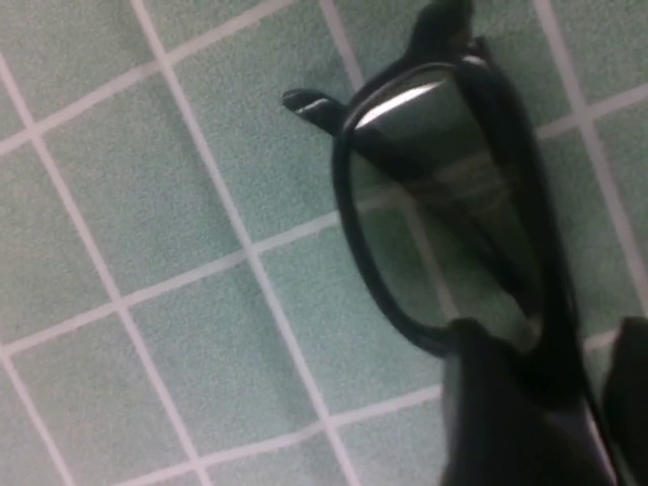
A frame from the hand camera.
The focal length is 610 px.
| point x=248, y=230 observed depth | 16.9 cm |
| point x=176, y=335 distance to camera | 17.9 cm |
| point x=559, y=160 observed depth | 14.8 cm |
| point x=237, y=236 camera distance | 17.0 cm |
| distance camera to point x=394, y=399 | 16.9 cm |
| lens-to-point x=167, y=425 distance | 18.5 cm |
